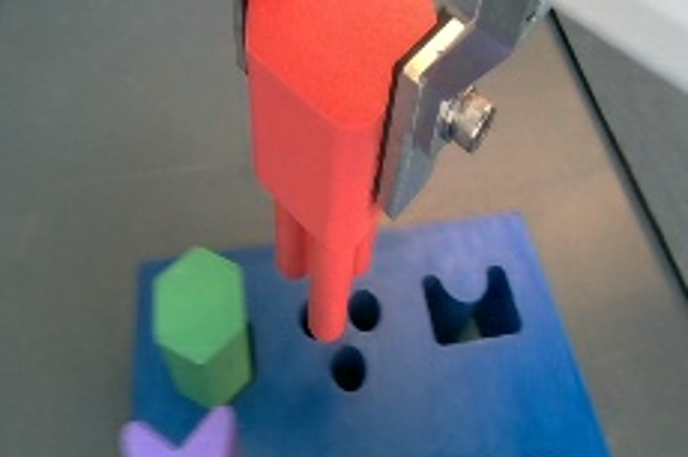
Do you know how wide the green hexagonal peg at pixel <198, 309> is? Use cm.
3.6 centimetres
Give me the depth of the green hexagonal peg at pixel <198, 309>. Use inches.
7.7 inches
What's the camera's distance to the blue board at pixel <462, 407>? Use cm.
23.3 centimetres
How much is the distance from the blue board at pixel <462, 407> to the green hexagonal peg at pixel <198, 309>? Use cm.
13.6 centimetres
